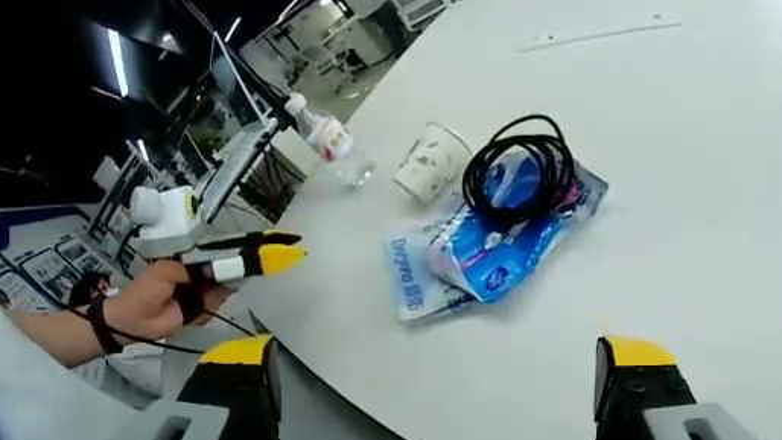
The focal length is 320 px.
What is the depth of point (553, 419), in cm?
16.5
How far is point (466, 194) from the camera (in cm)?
31.3
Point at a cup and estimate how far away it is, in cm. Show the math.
Pixel: (435, 160)
Opposite edges: (413, 195), (454, 133)
Size in the image = sqrt((454 - 413)^2 + (195 - 133)^2) = 74 px
Actual size: about 8.3 cm
Distance from the camera = focal length * actual size / size in the image = 320 * 8.3 / 74 = 35.9 cm
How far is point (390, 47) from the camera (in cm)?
388.4
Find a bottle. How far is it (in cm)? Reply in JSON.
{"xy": [320, 127], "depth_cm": 44.7}
